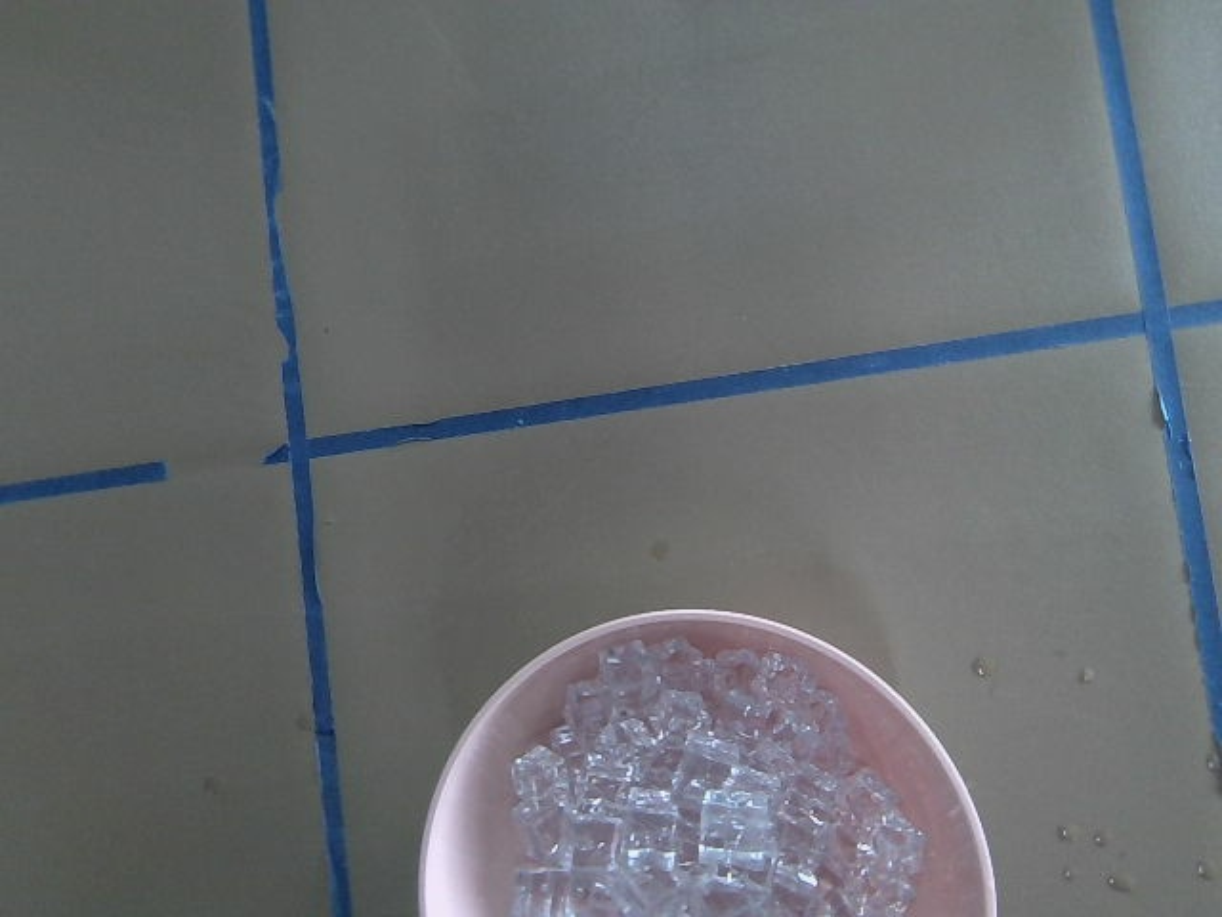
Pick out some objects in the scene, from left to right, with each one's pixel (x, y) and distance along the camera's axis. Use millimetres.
1. pink bowl: [470, 845]; 353 mm
2. clear plastic cube: [650, 816]; 364 mm

